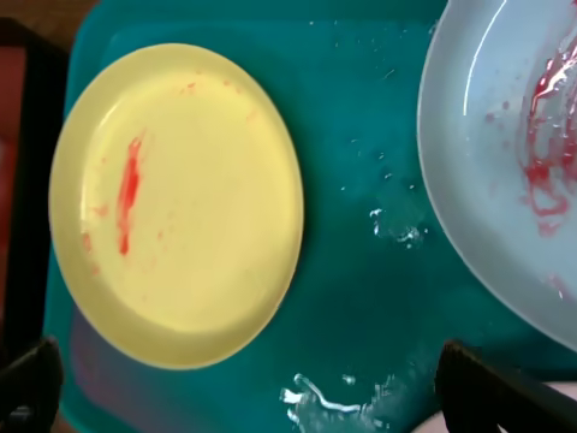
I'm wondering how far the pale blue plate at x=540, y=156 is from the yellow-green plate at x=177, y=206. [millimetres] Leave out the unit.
185
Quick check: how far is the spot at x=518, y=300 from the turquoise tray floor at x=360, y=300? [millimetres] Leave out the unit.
68
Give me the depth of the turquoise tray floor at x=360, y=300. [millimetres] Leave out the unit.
202
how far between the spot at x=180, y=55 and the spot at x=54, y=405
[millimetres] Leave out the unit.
185
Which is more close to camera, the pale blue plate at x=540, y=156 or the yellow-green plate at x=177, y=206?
pale blue plate
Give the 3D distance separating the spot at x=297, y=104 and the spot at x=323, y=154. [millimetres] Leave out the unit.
31
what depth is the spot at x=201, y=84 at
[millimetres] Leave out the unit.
218
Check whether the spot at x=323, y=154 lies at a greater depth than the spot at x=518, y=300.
Yes
